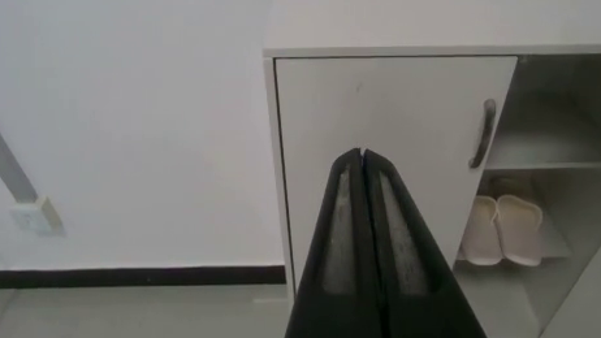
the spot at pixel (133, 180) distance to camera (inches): 36.5
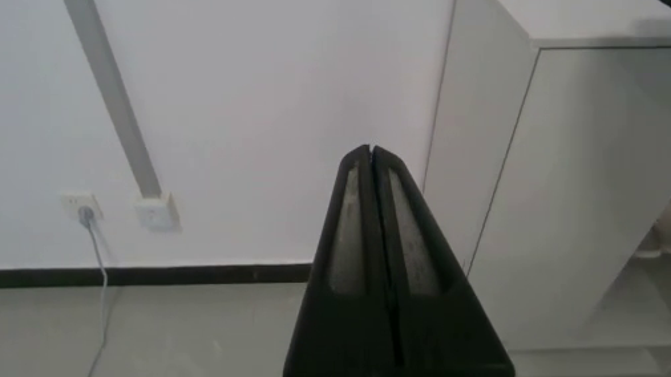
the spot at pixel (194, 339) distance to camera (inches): 41.5
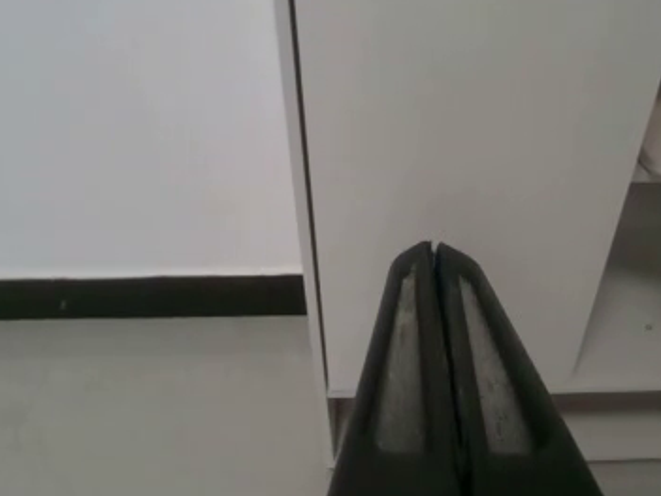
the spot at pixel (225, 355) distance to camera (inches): 34.5
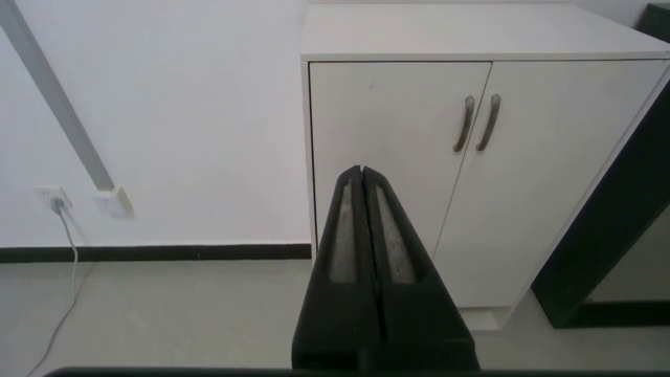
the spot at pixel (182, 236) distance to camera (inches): 43.2
